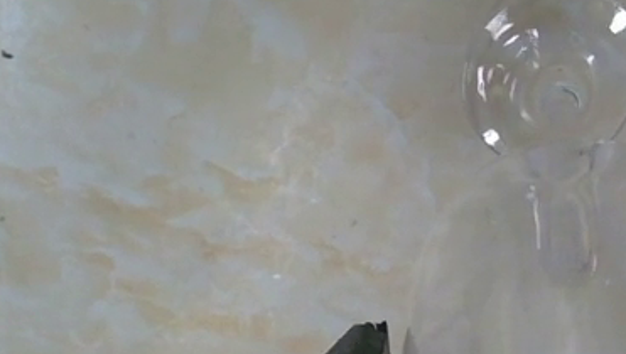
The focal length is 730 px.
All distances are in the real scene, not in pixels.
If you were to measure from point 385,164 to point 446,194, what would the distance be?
2.5 cm

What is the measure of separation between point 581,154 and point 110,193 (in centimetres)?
17.4

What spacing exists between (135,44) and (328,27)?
6.7 cm

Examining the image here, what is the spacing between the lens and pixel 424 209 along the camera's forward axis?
27.3 centimetres

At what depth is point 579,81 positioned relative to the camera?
25.6 centimetres

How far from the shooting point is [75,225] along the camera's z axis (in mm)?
293

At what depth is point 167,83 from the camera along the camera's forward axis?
0.908ft

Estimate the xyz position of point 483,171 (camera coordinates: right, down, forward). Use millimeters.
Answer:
(63, -2, 267)

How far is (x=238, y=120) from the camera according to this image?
27.6cm

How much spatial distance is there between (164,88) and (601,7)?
0.517 feet

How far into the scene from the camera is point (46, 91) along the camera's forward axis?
28.3 cm

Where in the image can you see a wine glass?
(559, 96)

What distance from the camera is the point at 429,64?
26.2 centimetres

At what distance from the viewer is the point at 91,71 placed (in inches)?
11.00

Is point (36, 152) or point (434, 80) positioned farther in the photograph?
point (36, 152)

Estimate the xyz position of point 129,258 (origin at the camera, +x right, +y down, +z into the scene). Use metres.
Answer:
(-0.067, 0.031, 0.293)

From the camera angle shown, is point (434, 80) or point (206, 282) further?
point (206, 282)
